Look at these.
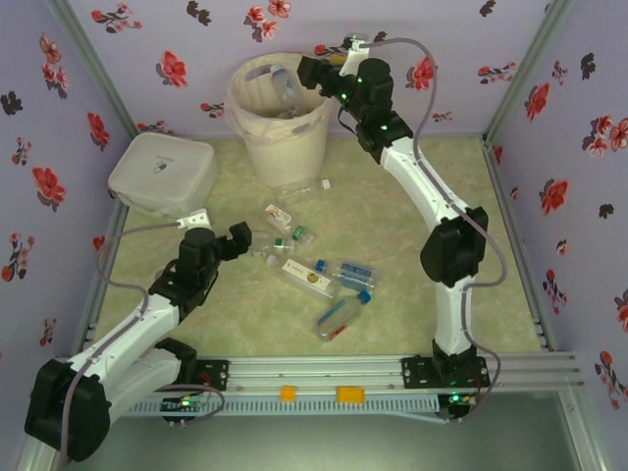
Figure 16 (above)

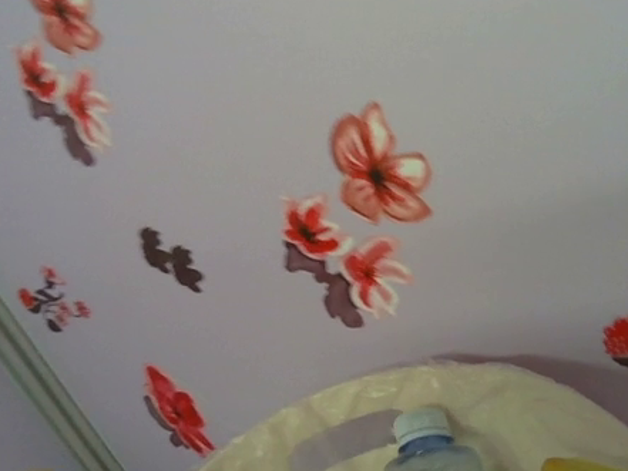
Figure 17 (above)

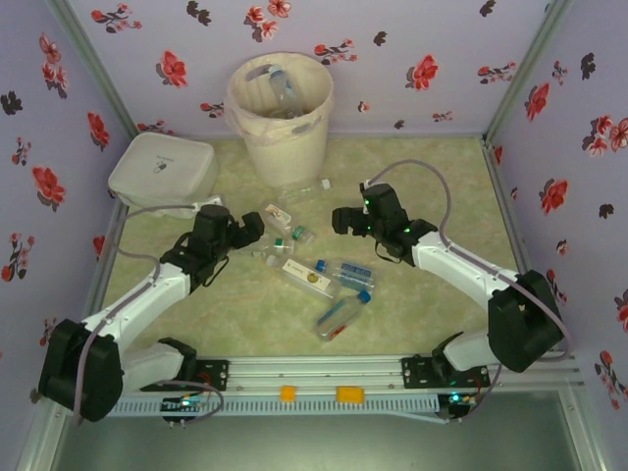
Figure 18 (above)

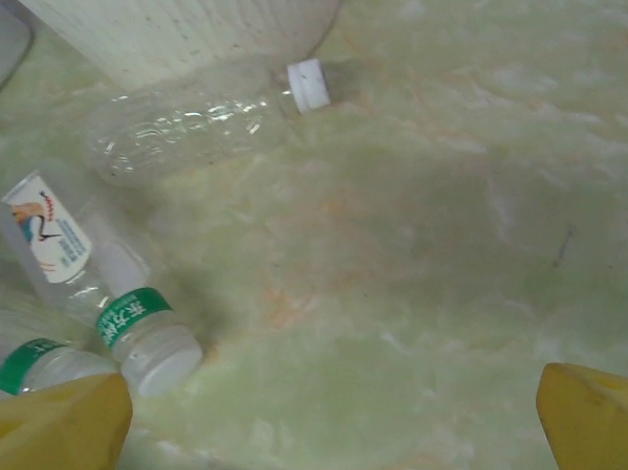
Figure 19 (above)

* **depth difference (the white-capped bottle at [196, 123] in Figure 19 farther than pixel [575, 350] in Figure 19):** 5.4 centimetres
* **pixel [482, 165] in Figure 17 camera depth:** 28.4 centimetres
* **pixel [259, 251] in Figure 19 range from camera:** 26.9 centimetres
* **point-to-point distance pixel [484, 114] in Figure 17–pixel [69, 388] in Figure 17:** 58.2 centimetres
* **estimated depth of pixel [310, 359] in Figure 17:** 41.2 centimetres
